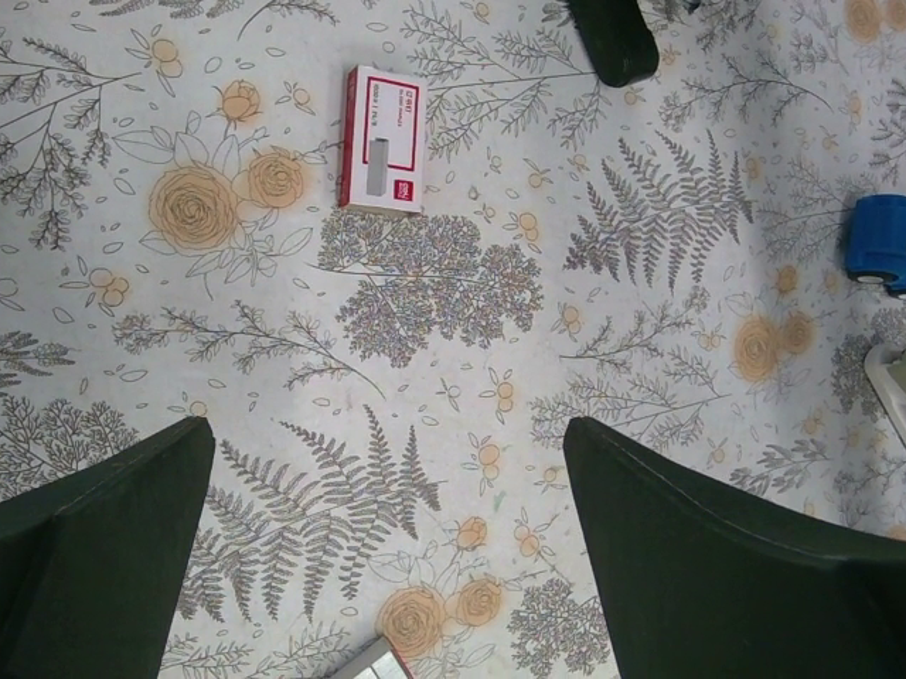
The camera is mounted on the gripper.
the small box at (x=387, y=98) actual length: 67 millimeters.
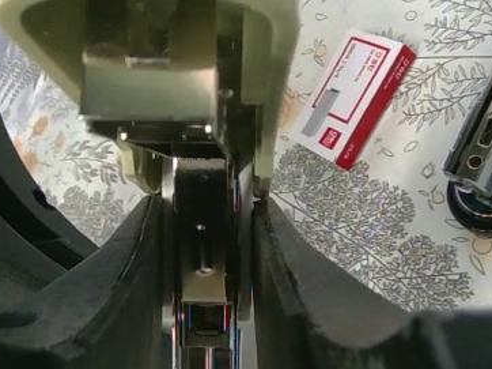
the small red-and-white cardboard box actual length: 66 millimeters.
